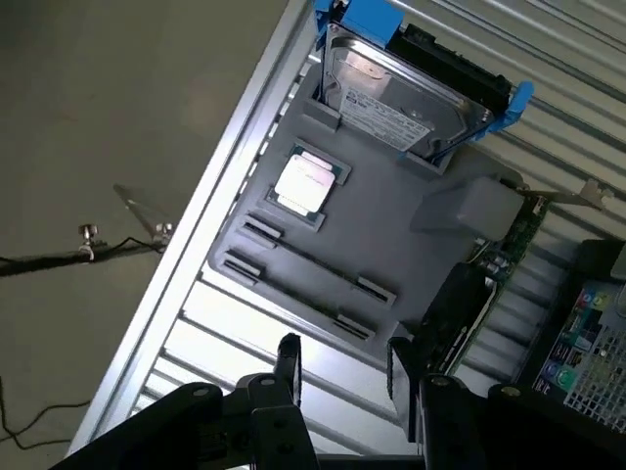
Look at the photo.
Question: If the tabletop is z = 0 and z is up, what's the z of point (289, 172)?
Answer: It's 0.024m up.

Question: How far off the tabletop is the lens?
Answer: It's 0.352m up.

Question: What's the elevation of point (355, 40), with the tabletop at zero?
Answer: It's 0.153m up.

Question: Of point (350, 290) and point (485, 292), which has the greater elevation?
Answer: Point (485, 292) is higher.

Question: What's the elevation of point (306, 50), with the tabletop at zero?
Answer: It's 0.000m up.

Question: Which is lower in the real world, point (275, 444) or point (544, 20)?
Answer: It's point (544, 20).

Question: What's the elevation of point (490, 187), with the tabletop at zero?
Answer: It's 0.148m up.

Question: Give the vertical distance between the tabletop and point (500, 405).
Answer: Its height is 0.254m.

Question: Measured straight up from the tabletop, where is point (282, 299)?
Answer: It's 0.015m up.

